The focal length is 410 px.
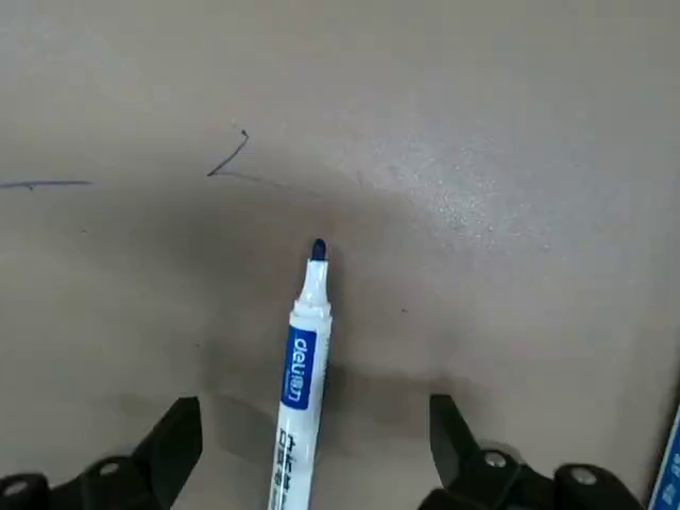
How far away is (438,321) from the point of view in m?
0.149

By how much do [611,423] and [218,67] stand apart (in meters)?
0.191

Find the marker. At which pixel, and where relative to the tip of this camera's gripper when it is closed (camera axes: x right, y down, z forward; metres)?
[300, 362], offset (-0.005, -0.019, -0.017)

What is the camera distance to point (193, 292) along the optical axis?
0.151m

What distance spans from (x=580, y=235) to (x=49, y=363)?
7.95 inches

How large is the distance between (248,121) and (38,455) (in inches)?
6.01

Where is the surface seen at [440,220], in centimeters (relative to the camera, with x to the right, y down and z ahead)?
(3.5, -1.3, 14.5)

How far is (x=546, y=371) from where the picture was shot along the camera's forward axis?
0.491 feet

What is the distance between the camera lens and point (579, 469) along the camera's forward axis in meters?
0.092

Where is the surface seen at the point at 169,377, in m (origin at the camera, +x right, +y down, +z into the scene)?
(-0.065, 0.046, 0.155)

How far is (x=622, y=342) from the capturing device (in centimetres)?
14.8

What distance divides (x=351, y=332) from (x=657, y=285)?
0.361 ft

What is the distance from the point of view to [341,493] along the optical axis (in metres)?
0.158

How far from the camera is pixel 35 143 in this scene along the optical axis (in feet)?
0.479

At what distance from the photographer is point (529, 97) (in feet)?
0.456
